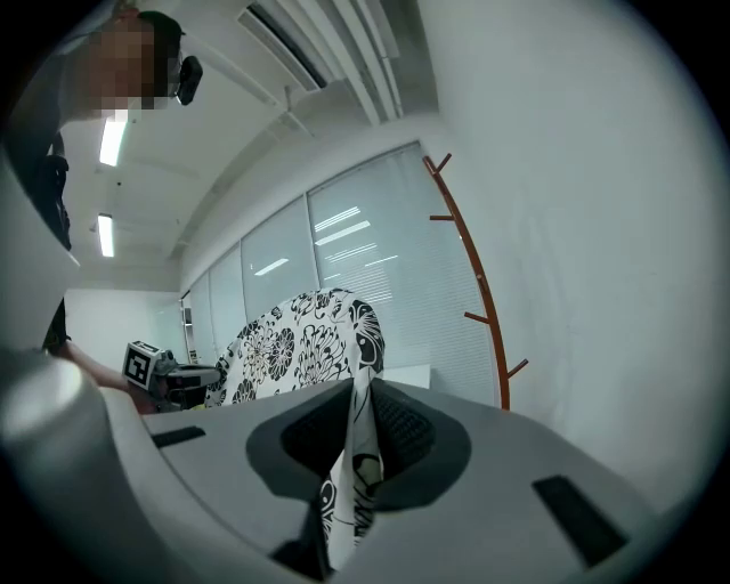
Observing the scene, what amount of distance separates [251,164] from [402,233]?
2375mm

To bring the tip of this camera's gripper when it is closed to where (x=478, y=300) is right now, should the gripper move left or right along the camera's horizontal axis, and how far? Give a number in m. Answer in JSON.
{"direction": "right", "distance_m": 0.692}

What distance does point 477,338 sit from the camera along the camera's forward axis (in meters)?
0.913

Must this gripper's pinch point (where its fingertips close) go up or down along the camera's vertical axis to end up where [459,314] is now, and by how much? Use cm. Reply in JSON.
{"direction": "down", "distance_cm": 8.6}

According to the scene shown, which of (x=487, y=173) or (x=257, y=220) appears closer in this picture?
(x=487, y=173)

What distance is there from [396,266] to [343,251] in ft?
1.522

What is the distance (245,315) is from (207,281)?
1.355 meters

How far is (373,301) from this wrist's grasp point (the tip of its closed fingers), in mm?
1124

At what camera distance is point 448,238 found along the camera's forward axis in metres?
1.044

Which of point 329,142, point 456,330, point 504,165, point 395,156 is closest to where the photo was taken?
point 504,165

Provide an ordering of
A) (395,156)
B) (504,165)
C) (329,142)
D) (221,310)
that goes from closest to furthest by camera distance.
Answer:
(504,165), (395,156), (329,142), (221,310)

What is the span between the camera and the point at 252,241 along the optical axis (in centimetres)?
194.8

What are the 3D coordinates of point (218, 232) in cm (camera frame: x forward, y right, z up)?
(207.7, -223.6, 90.9)

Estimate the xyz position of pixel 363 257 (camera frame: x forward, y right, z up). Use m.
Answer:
(1.300, -0.015, 0.264)

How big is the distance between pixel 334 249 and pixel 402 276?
24.78 inches

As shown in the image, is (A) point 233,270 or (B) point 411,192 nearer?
(B) point 411,192

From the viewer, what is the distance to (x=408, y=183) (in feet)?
3.937

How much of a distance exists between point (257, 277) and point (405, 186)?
1796mm

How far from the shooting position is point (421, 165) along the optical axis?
1.165 meters

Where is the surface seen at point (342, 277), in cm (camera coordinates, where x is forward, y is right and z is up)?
(135.6, -17.8, 11.1)

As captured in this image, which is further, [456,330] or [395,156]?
[395,156]

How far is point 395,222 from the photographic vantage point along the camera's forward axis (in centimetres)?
121.8

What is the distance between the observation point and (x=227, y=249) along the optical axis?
1955 millimetres

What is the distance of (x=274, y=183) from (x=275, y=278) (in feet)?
4.067

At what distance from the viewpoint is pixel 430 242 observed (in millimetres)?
1093

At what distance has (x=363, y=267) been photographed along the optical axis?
1.290 metres

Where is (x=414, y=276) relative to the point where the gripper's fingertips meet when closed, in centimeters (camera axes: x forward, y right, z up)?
(101.6, 33.7, 15.4)
